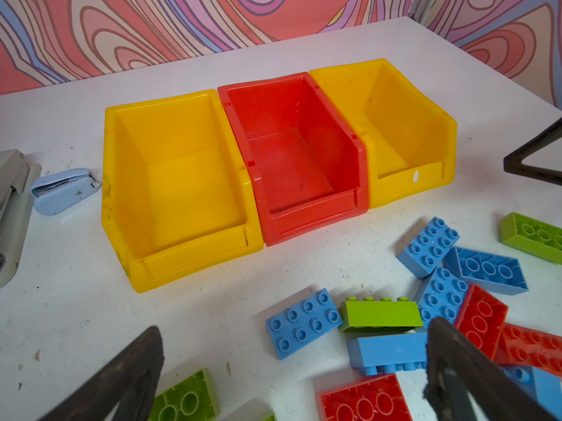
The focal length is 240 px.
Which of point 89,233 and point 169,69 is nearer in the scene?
point 89,233

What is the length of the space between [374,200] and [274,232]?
11.5 centimetres

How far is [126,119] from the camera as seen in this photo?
0.853ft

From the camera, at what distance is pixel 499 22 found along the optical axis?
515mm

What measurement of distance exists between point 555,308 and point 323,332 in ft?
0.826

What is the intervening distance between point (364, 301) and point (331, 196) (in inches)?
3.87

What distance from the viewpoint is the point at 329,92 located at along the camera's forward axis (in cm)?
33.0

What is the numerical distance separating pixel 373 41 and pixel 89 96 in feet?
1.901

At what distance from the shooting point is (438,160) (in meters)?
0.285

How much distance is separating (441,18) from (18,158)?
2.973 feet

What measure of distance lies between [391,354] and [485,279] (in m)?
0.137

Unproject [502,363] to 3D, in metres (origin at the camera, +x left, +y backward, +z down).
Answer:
(-0.197, -0.216, 0.128)

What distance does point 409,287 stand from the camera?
0.253 meters

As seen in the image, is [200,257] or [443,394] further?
[200,257]

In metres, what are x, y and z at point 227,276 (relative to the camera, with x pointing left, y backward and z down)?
(0.056, -0.246, 0.064)

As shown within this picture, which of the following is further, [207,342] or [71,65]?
[71,65]

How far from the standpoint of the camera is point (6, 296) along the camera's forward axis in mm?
223

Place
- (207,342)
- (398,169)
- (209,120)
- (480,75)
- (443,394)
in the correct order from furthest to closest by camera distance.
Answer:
(480,75) → (398,169) → (209,120) → (207,342) → (443,394)

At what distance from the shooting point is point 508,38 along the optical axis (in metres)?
0.512

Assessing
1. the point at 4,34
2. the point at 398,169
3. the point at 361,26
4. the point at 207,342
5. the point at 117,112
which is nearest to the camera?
the point at 207,342

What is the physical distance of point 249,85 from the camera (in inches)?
11.24

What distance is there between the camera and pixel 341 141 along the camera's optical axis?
0.851 feet

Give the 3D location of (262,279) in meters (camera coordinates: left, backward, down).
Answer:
(0.019, -0.247, 0.067)
